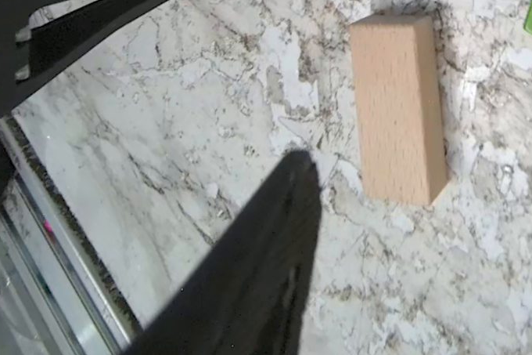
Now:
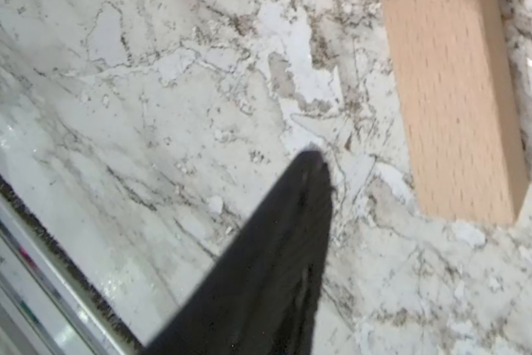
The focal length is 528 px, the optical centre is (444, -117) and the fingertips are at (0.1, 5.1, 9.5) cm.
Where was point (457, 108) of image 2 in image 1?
[395, 112]
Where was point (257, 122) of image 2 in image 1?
[252, 122]
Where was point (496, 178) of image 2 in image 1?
[418, 170]
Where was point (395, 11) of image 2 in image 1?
[358, 38]
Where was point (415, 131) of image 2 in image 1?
[365, 131]
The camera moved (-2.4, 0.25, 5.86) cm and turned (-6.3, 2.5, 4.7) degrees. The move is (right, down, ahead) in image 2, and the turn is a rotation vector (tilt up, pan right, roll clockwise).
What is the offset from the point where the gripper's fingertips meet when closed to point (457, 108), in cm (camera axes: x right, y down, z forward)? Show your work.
Same point in image 1: (395, 112)
Lens distortion: small
With the camera's turn undone = (395, 112) rotated by (6.3, -2.5, -4.7) degrees = (390, 51)
Parallax in x = 390 − 457 = -67 px
Pixels from centre = 390 − 444 = -54 px
Depth = (focal length × move right − pixels from centre × move ahead) / parallax = (528 × (-2.4) − (-54) × 5.86) / (-67) = (-1267.2 − (-316.44)) / (-67) = -950.76 / (-67) = 14.2 cm
Right of the camera ≈ 0.3 cm
Down from the camera ≈ 5.6 cm
Offset = (right, down, depth) − fingertips = (0.3, 5.6, 14.2) − (0.1, 5.1, 9.5) = (0.2, 0.5, 4.7) cm
Between the fingers? no
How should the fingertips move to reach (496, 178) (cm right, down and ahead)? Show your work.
Same point in image 1: (418, 170)
Lens distortion: small
With the camera's turn undone = (418, 170) rotated by (6.3, -2.5, -4.7) degrees = (417, 101)
Parallax in x = 417 − 496 = -79 px
Pixels from centre = 417 − 444 = -27 px
Depth = (focal length × move right − pixels from centre × move ahead) / parallax = (528 × (-2.4) − (-27) × 5.86) / (-79) = (-1267.2 − (-158.22)) / (-79) = -1108.98 / (-79) = 14.0 cm
Right of the camera ≈ 1.4 cm
Down from the camera ≈ 7.2 cm
Offset = (right, down, depth) − fingertips = (1.4, 7.2, 14.0) − (0.1, 5.1, 9.5) = (1.3, 2.1, 4.5) cm
Between the fingers? no
